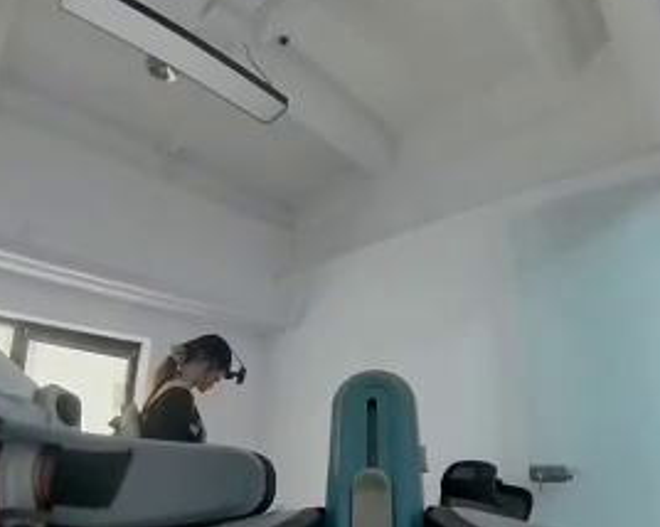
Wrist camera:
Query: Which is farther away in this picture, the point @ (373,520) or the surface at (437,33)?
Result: surface at (437,33)
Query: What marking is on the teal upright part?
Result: It has a dark, narrow vertical slot down its middle.
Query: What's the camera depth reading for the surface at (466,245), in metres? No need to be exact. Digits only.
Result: 2.1
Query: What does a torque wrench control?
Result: How tightly a bolt is turned
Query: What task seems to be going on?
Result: No clear task can be seen; a person in the background is just looking down.
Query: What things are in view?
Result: A person by a window, a ceiling light, a black chair back, a door handle, and grey and teal machine parts are in view.
